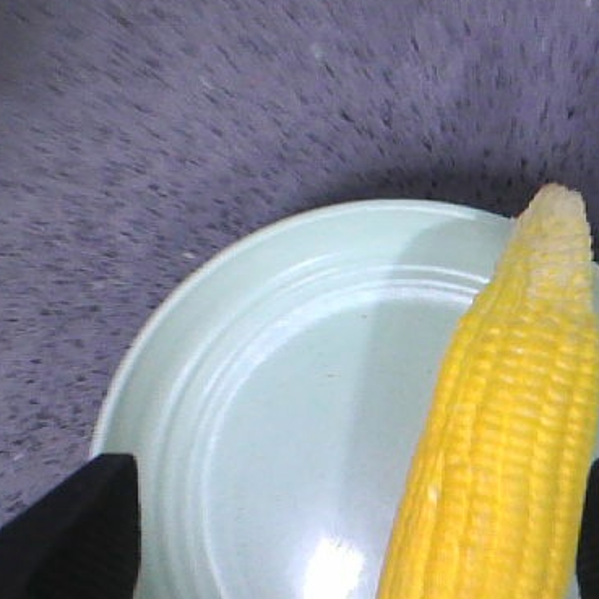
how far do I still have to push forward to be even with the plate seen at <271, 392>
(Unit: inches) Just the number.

5.1

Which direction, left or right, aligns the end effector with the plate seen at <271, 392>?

left

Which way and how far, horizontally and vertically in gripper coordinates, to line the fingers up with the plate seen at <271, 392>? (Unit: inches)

1.1 to the left, 1.7 down

